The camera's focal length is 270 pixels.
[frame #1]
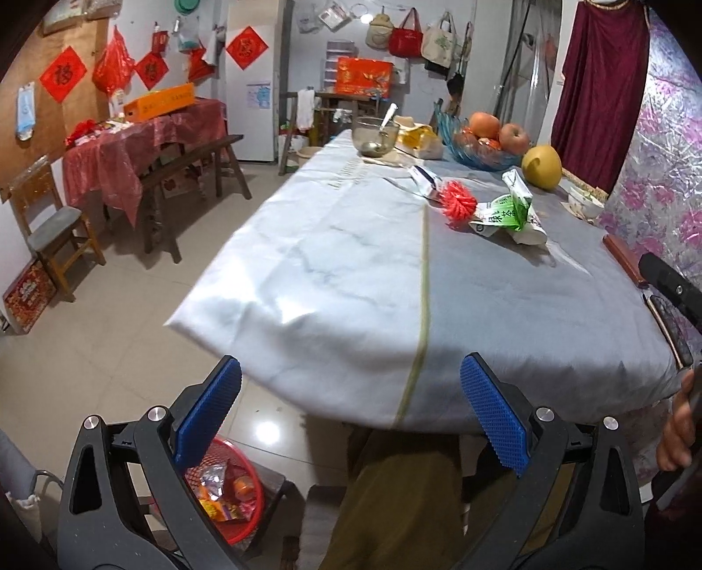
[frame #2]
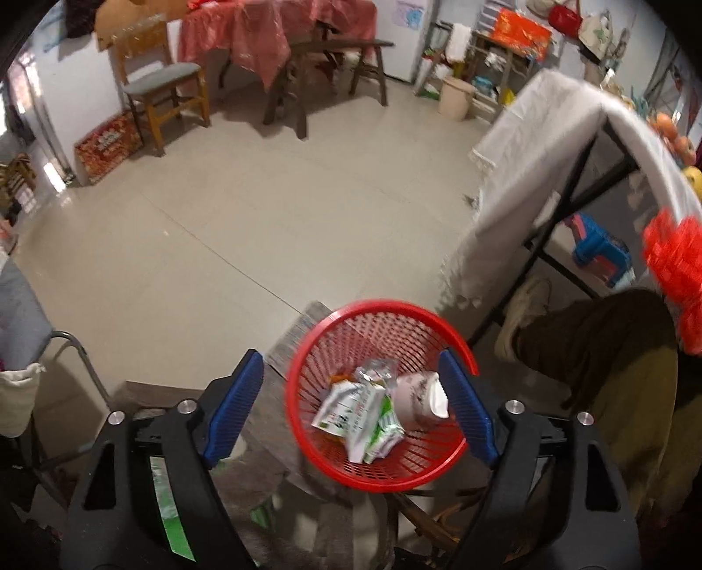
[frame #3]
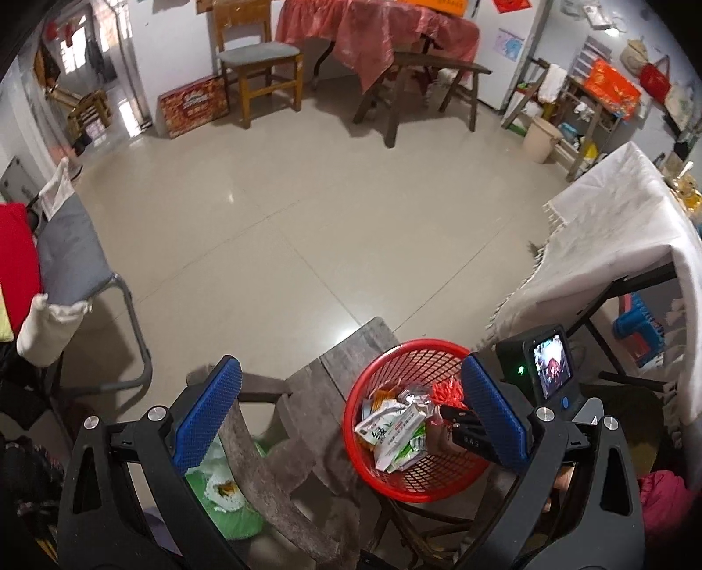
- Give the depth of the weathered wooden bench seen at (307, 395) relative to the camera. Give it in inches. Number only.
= 17.1
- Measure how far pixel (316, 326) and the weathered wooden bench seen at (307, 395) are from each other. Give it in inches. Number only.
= 13.3
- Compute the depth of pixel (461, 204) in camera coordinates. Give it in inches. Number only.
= 43.6
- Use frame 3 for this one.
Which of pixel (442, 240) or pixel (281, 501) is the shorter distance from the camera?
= pixel (281, 501)
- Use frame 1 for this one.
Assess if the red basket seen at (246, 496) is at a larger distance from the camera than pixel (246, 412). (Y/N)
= N
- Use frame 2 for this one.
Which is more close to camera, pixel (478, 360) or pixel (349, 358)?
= pixel (349, 358)
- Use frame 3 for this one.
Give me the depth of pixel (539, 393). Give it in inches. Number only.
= 5.4
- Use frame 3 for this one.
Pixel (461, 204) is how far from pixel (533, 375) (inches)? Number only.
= 43.7
